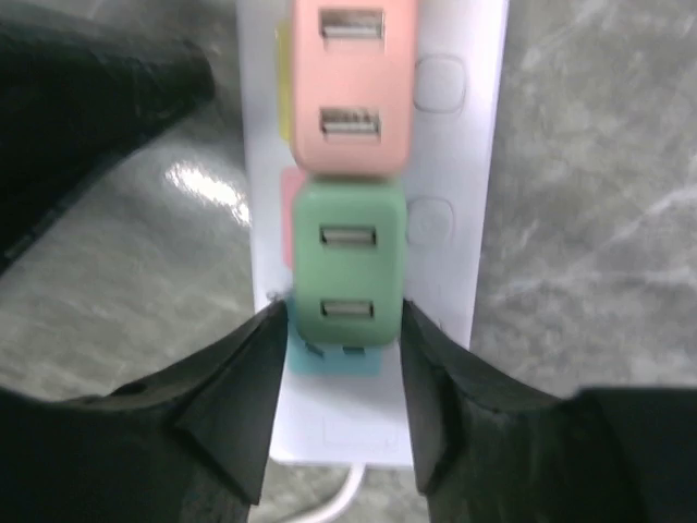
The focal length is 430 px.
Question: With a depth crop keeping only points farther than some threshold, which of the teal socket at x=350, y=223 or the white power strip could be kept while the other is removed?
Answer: The white power strip

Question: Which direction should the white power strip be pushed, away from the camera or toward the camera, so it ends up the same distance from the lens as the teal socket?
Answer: Toward the camera

